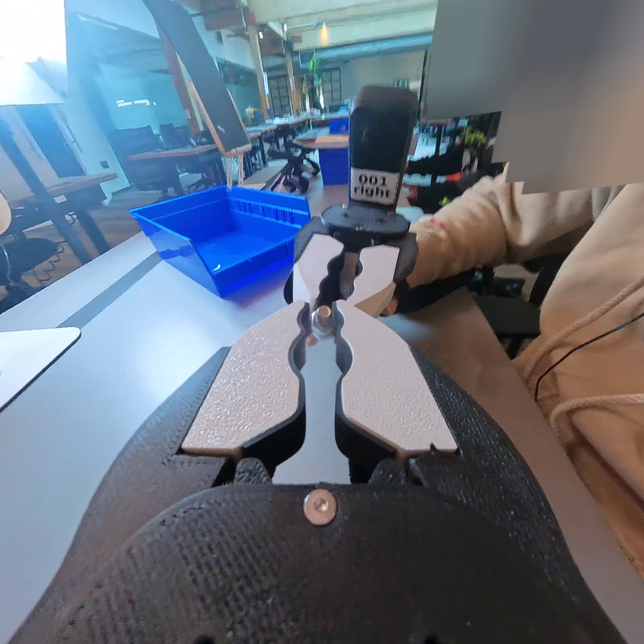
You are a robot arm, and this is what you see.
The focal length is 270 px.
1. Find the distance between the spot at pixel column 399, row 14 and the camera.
4.952 m
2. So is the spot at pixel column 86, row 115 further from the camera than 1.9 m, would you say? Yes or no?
Yes
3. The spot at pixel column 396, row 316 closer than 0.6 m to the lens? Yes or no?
Yes
